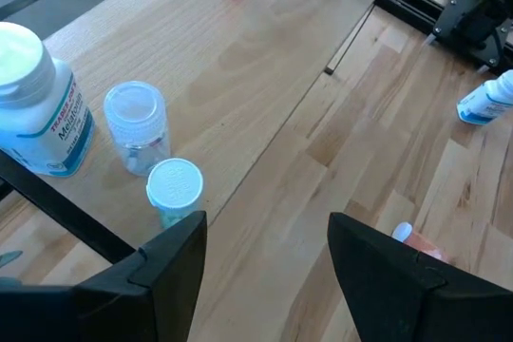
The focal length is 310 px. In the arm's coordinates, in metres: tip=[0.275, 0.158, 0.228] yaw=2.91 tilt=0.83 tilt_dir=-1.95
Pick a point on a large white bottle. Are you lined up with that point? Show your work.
Large white bottle: pixel (16, 95)
Where the gripper would land, going straight down: (220, 295)
Offset right in the image ≈ -0.113 m
Offset up in the image ≈ 0.061 m
Image right, in the arm's axes = (cos(yaw), sin(yaw)) = (cos(2.91), sin(2.91)) = (-0.973, 0.230)
Image up, in the arm's axes = (-sin(yaw), cos(yaw)) = (-0.230, -0.973)
Move = offset right · image right + offset up · image up = -0.113 · (-0.973, 0.230) + 0.061 · (-0.230, -0.973) = (0.096, -0.085) m
Target = tip + move = (0.275, 0.158) + (0.096, -0.085) = (0.371, 0.073) m
Length of the move = √(0.096² + (-0.085)²) = 0.128 m
Lined up (within 0.02 m)? 0.128 ≥ 0.02, so no
